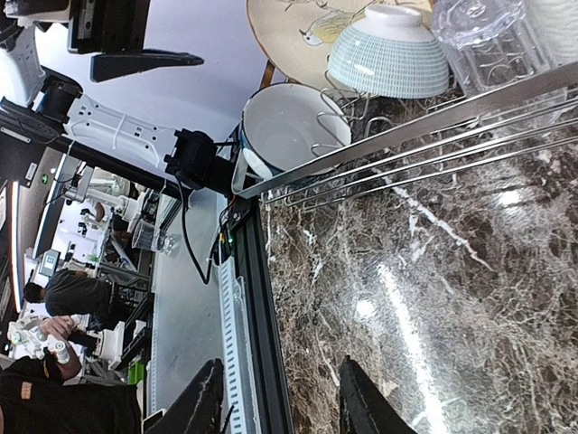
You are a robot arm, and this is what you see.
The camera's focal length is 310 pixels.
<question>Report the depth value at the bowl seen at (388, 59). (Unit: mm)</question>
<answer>201 millimetres</answer>
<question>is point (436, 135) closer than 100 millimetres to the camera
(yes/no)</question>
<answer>No</answer>
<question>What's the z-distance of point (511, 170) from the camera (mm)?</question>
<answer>196 millimetres</answer>
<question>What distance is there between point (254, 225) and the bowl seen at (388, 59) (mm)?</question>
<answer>338 millimetres</answer>
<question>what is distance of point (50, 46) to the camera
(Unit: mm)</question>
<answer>480 millimetres</answer>
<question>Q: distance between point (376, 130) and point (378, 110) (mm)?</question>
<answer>29 millimetres</answer>
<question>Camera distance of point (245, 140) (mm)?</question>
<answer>281 millimetres</answer>
